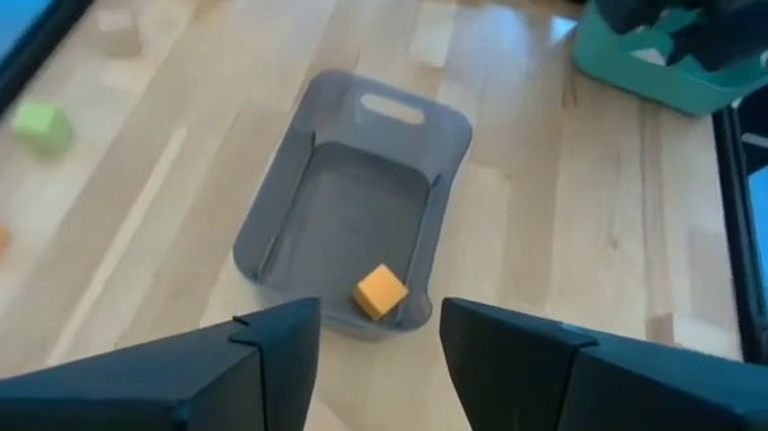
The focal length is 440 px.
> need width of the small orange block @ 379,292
3.8 cm
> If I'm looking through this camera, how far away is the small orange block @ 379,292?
34.2 cm
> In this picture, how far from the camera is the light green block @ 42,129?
36.6 cm
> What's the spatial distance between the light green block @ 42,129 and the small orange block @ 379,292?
31.7 cm
